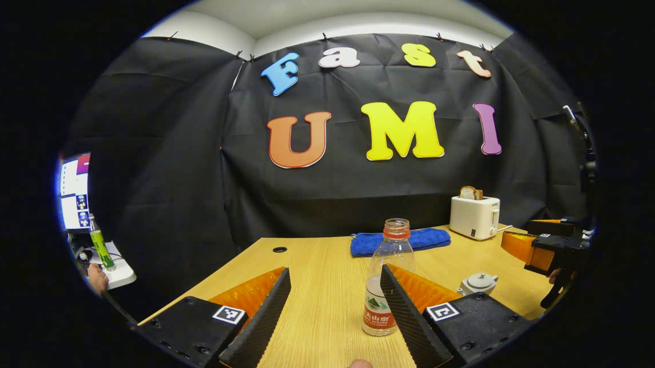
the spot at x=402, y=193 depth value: 25.8 in.
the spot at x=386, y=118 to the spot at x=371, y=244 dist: 21.9 in.
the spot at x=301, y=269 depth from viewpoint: 16.8 in.
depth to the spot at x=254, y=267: 16.9 in.
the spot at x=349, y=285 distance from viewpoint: 13.1 in.
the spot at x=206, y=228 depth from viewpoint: 23.4 in.
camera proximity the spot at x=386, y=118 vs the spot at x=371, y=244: The spot at x=371, y=244.
